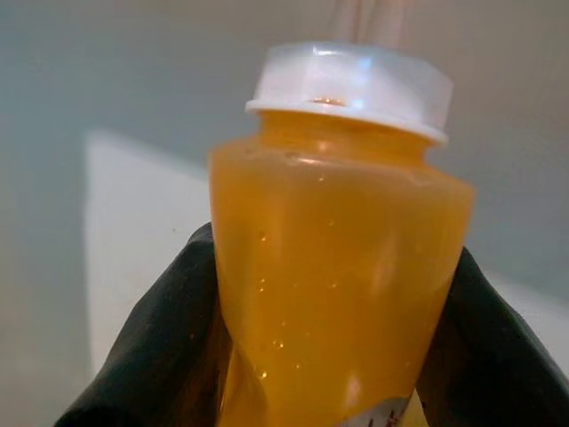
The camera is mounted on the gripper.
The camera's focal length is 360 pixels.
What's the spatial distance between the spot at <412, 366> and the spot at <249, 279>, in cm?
Somewhere around 3.4 centimeters.
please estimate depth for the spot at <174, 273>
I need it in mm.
Looks like 64 millimeters.
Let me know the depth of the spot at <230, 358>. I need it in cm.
About 6.5 centimeters.
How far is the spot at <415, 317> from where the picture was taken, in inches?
Roughly 2.4 inches from the viewpoint.
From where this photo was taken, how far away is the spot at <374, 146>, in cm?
Around 6.2 centimeters.
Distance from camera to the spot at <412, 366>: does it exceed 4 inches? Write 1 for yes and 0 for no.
0
